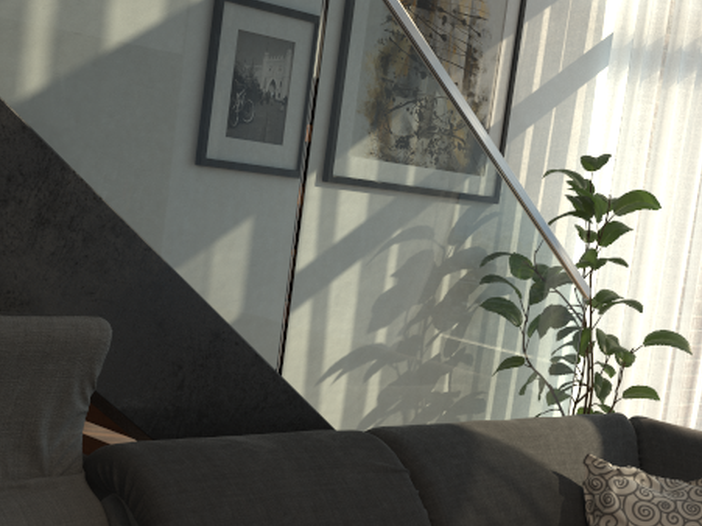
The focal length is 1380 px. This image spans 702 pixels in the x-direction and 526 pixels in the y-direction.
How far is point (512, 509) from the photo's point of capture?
287 centimetres

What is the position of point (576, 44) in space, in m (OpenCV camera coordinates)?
(0.87, -0.84, 5.29)

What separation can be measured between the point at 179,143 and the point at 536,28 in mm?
2744

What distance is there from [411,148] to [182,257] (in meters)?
0.65

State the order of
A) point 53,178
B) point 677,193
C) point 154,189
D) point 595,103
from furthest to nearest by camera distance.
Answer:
1. point 595,103
2. point 677,193
3. point 154,189
4. point 53,178

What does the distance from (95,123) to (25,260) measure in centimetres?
28

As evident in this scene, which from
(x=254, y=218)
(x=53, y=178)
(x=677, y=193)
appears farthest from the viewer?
(x=677, y=193)

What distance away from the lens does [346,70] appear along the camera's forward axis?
2905 millimetres

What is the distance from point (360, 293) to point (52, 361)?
0.90 m

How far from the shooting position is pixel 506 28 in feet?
16.3

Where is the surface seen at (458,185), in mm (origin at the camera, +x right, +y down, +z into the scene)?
(249, -178, 3196)

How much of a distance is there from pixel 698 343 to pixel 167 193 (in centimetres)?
301

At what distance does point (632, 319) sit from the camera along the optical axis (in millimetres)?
5175

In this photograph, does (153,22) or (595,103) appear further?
(595,103)

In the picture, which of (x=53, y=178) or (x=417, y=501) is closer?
(x=53, y=178)

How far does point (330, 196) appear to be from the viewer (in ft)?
9.59

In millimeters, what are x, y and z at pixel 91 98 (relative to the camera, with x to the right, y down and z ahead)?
(-451, -285, 2495)

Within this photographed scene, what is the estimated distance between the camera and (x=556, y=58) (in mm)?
5222

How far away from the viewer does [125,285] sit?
8.35ft

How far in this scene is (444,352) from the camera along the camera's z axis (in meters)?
3.25

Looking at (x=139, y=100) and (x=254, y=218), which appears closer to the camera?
(x=139, y=100)

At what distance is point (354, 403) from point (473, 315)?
421 mm

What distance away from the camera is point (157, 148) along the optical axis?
2607mm
